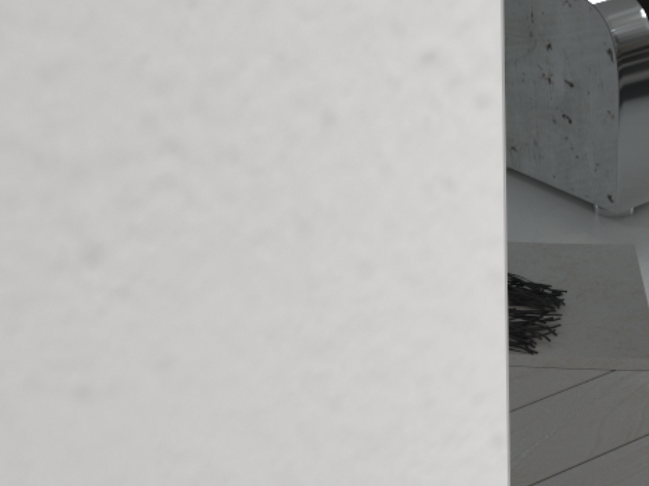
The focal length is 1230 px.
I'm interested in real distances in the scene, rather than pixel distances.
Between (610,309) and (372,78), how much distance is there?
6.08 ft

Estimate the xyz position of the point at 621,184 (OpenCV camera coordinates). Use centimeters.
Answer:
(86, -17, 350)

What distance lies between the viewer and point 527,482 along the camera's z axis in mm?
1389

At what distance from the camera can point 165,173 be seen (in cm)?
27

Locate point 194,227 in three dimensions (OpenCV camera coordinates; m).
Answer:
(-0.03, 0.00, 0.28)

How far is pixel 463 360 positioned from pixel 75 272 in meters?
0.11

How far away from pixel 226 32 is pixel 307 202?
47 millimetres

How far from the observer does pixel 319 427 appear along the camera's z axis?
0.32 metres

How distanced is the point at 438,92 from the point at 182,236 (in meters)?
0.07

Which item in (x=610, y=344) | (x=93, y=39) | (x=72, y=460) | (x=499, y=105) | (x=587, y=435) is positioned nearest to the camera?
(x=93, y=39)

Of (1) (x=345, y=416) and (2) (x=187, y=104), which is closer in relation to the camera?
(2) (x=187, y=104)

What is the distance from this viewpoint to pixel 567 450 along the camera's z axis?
1.44 m

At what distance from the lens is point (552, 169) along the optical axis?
3718mm

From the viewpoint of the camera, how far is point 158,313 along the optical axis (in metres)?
0.28

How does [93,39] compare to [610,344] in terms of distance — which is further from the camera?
[610,344]

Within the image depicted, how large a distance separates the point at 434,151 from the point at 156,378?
0.09 meters

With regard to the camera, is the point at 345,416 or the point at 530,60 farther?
the point at 530,60

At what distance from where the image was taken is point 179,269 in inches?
11.0

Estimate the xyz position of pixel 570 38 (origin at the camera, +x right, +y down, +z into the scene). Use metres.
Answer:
(0.71, -0.59, 3.47)

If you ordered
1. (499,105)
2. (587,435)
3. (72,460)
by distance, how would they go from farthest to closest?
(587,435) > (499,105) > (72,460)

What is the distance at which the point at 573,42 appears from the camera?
3467 mm

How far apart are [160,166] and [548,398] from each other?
132 cm

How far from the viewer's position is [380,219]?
11.9 inches
